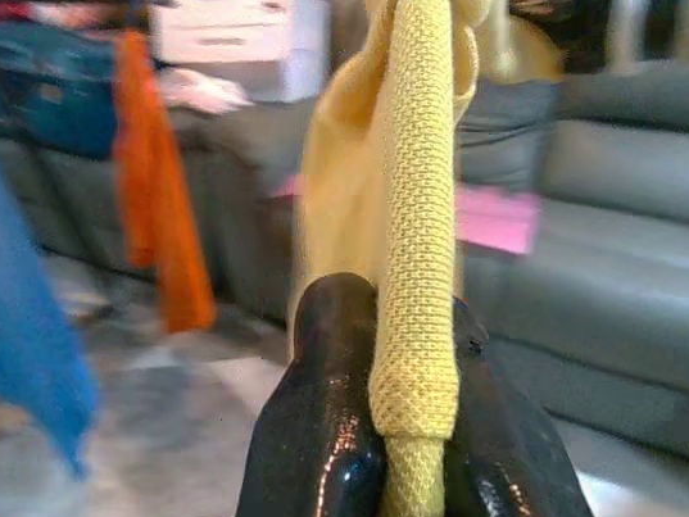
[request] the depth at the spot at pixel (418, 312)? Measure in centimeters.
[reply] 6.2 cm
[request] Please report the distance between the lens and the spot at pixel (681, 296). Measure in centimeters.
[reply] 94.6 cm
[request] Q: distance between the spot at pixel (681, 296) and the spot at pixel (90, 504)? Measure in centimeters.
[reply] 118.0 cm
[request] Of the spot at pixel (406, 198) and the spot at pixel (149, 0), which has the smaller depth?
[reply] the spot at pixel (406, 198)
